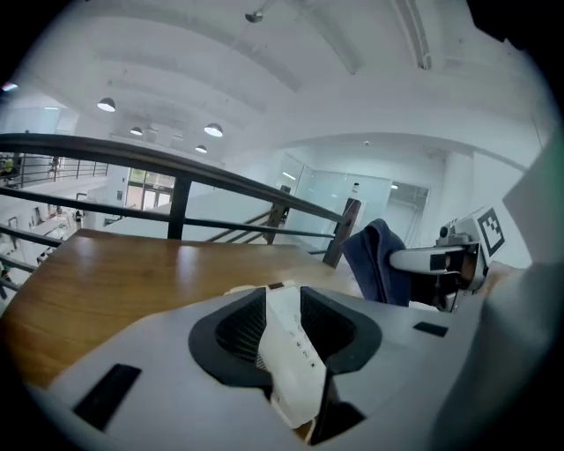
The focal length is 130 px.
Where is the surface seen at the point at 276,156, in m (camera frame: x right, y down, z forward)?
(-0.259, -2.173, 3.863)

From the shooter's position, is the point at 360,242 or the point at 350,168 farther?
the point at 350,168

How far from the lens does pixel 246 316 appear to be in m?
0.081

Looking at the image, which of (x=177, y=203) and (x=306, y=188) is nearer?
(x=177, y=203)

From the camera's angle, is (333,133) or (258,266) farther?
(333,133)

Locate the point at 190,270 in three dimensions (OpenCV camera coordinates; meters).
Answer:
(-0.260, 0.125, 0.314)

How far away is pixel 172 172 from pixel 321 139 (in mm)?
2935

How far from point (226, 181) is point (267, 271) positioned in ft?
1.307

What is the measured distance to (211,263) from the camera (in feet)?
1.251

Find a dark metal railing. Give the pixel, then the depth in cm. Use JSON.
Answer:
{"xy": [177, 198], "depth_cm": 43.7}

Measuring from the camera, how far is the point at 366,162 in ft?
12.420

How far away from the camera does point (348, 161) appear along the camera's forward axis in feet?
13.727

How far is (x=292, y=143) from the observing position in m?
3.048

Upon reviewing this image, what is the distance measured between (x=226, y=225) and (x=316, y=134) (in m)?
2.813

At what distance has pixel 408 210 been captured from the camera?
131.32 inches

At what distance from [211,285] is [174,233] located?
346 millimetres

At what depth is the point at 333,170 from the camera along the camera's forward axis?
4.660m

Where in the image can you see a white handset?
(293, 351)

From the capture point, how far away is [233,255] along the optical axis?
1.574 ft
